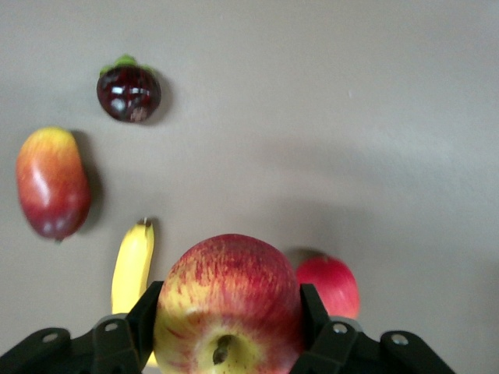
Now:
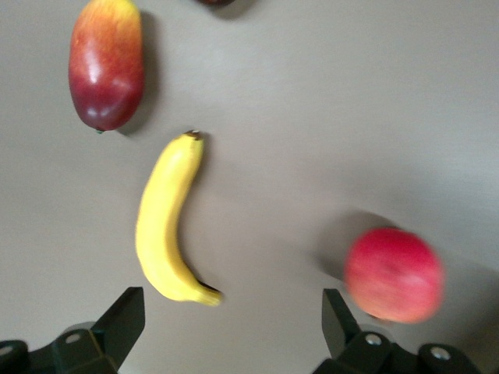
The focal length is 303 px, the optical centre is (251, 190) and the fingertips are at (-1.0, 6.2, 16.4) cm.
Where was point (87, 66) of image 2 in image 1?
[38, 194]
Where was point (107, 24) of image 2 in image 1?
[48, 156]
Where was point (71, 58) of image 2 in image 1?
[20, 190]
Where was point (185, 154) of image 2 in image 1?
[141, 242]
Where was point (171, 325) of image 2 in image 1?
out of view
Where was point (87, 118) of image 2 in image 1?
[46, 233]
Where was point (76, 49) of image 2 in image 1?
[24, 182]
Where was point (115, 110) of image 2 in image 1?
[70, 220]
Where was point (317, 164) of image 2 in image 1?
[251, 219]
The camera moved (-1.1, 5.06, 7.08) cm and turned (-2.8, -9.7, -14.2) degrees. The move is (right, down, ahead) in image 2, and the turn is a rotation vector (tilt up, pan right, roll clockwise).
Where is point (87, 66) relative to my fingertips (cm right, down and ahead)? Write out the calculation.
Same point in image 1: (38, 194)
Lens distortion: small
With the camera's turn undone = (38, 194) rotated by (2.8, 9.7, 14.2) degrees = (113, 138)
Parallax in y = 138 − 66 = 72 px
Pixels from centre = 138 − 190 = -52 px
Depth = (focal length × move down − pixels from centre × move ahead) ÷ parallax = (303 × 5.06 − (-52) × 7.08) ÷ 72 = (1533.18 − (-368.16)) ÷ 72 = 1901.34 ÷ 72 = 26.4 cm
Right of the camera ≈ -14.5 cm
Down from the camera ≈ -10.9 cm
From the fingertips = (right, down, depth) − fingertips = (-14.5, -10.9, 26.4) − (-1.0, 6.2, 16.4) = (-13.5, -17.1, 10.0) cm
Between the fingers? no
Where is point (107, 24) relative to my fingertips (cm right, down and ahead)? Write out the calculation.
Same point in image 1: (48, 156)
Lens distortion: small
With the camera's turn undone = (48, 156) rotated by (2.8, 9.7, 14.2) degrees = (128, 106)
Parallax in y = 106 − 24 = 82 px
Pixels from centre = 106 − 190 = -84 px
Depth = (focal length × move down − pixels from centre × move ahead) ÷ parallax = (303 × 5.06 − (-84) × 7.08) ÷ 82 = (1533.18 − (-594.72)) ÷ 82 = 2127.9 ÷ 82 = 26.0 cm
Right of the camera ≈ -12.5 cm
Down from the camera ≈ -14.5 cm
From the fingertips = (right, down, depth) − fingertips = (-12.5, -14.5, 26.0) − (-1.0, 6.2, 16.4) = (-11.5, -20.7, 9.6) cm
Between the fingers? no
